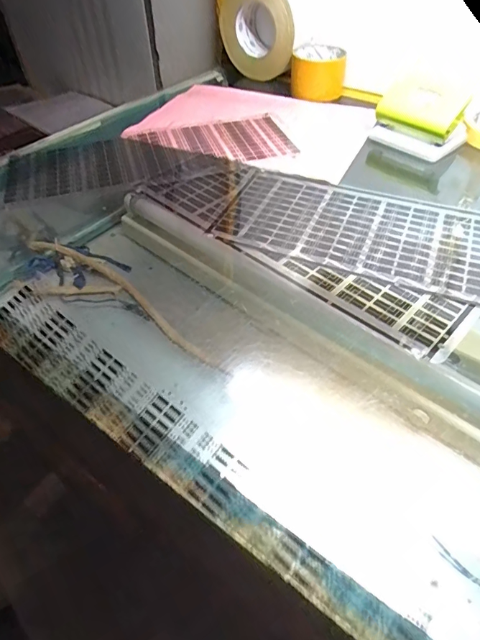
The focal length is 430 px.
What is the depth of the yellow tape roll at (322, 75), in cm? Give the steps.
Edges: (318, 43), (318, 101)
Physical span ~ 8.8 cm
Apparent span = 101 - 43 = 58 px
Depth = focal length * physical span / apparent span = 430 * 8.8 / 58 = 65.2 cm
